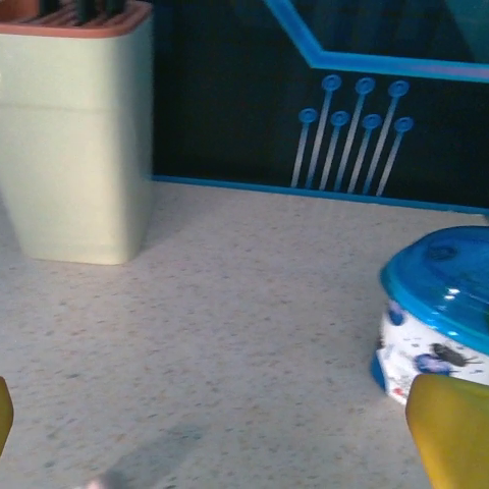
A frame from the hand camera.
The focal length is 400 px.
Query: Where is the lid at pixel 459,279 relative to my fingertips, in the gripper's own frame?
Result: 14.5cm to the right, then 4.4cm down, then 12.7cm forward
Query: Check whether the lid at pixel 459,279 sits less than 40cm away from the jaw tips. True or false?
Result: true
